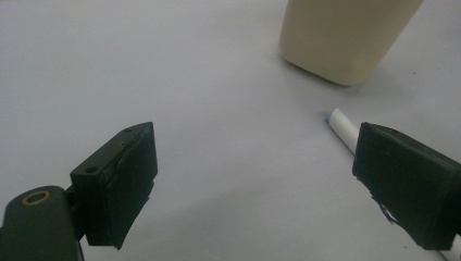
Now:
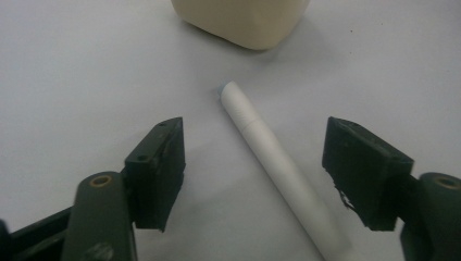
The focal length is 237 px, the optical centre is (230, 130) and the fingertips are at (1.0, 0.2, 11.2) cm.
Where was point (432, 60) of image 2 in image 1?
out of view
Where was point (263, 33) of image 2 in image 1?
[356, 73]
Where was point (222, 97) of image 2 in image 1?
[330, 119]
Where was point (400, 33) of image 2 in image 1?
[456, 75]
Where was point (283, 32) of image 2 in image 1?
[370, 73]
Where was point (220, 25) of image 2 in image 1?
[320, 66]
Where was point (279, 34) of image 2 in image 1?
[367, 75]
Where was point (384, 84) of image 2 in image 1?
[448, 115]
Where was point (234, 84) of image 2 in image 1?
[338, 109]
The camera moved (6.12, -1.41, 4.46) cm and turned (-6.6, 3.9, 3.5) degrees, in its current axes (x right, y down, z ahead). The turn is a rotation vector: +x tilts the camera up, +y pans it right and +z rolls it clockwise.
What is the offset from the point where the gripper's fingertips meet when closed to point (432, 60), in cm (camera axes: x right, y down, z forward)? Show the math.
Match in image 1: out of view, so can't triangulate
Estimated depth ~ 16.5 cm
Right of the camera ~ 14.2 cm
Down from the camera ~ -5.0 cm
From the fingertips = (right, down, depth) - fingertips = (14.2, -5.0, 16.5) - (1.0, 0.2, 11.2) = (13.2, -5.2, 5.3) cm
Between the fingers? no
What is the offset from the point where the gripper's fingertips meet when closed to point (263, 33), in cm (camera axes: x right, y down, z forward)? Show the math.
Match in image 1: (356, 73)
Lens distortion: small
Corrected for the turn = (356, 73) rotated by (6.6, -3.9, -3.5) degrees = (336, 38)
Parallax in x = 336 - 263 = 73 px
Pixels from centre = 336 - 230 = 106 px
Depth = (focal length * move right - pixels from centre * move ahead) / parallax = (237 * 6.12 - 106 * 4.46) / 73 = (1450.44 - 472.76) / 73 = 977.68 / 73 = 13.4 cm
Right of the camera = (x - centre x) * depth / focal length = (263 - 230) * 13.4 / 237 = 1.9 cm
Down from the camera = (y - centre y) * depth / focal length = (33 - 130) * 13.4 / 237 = -5.5 cm
From the fingertips = (right, down, depth) - fingertips = (1.9, -5.5, 13.4) - (1.0, 0.2, 11.2) = (0.9, -5.7, 2.2) cm
Between the fingers? no
